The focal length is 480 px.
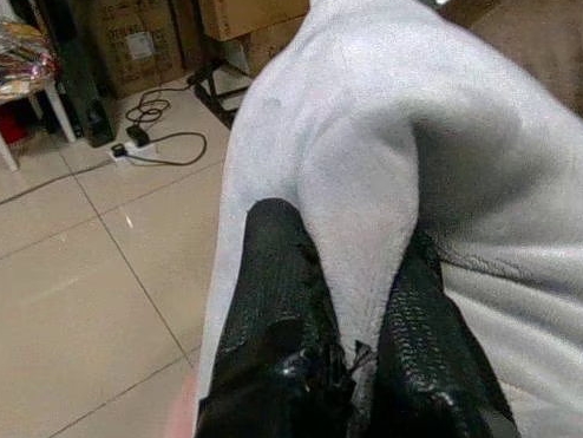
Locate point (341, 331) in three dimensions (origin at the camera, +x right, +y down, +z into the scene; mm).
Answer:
(7, 14, 62)

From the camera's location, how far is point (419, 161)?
74mm

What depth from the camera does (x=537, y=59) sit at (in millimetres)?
517

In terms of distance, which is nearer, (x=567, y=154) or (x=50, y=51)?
(x=567, y=154)

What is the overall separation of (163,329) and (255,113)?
975 millimetres

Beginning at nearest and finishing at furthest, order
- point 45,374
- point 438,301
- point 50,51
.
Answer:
point 438,301 → point 45,374 → point 50,51

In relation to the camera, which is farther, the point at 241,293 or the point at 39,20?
the point at 39,20

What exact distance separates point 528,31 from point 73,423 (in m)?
0.96

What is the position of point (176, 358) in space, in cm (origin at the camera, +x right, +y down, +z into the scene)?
(-22.7, 27.6, 97.1)

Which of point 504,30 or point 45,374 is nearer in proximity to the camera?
point 504,30

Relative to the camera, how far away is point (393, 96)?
6.5 centimetres

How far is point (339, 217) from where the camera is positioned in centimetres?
6.6

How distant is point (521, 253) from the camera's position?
90mm

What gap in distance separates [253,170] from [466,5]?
0.54 metres

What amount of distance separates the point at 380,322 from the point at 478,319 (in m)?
0.04

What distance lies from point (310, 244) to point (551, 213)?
0.05 m

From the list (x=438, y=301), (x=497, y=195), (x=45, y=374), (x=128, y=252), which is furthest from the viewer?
(x=128, y=252)

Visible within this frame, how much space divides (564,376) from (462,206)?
0.124ft

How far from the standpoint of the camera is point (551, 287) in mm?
91

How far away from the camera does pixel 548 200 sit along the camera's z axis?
0.09m

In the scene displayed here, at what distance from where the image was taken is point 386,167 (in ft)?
0.21

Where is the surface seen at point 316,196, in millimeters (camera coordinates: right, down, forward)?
(4, -3, 68)

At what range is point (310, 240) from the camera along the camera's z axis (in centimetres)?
6.7
